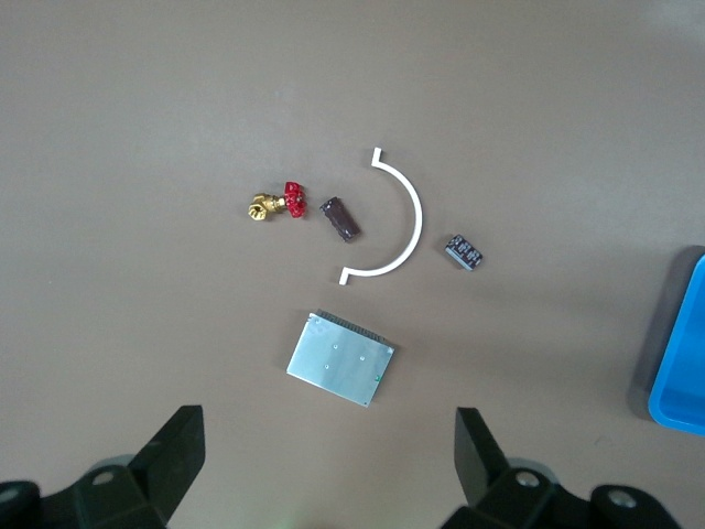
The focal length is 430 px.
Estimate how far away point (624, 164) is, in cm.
58.6
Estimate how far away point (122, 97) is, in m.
0.62
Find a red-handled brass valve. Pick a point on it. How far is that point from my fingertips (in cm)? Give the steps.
Where the fingertips would meet: at (329, 430), depth ≈ 16.4 cm
Red-handled brass valve: at (262, 204), depth ≈ 59.9 cm
Forward = object depth - fingertip depth = 59.9 - 16.4 = 43.5 cm
Right of the fingertips ≈ -12.1 cm
Down from the fingertips ≈ -15.3 cm
Straight-line distance = sqrt(forward^2 + right^2 + down^2) = sqrt(43.5^2 + (-12.1)^2 + (-15.3)^2) = 47.7 cm
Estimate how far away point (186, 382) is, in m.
0.68
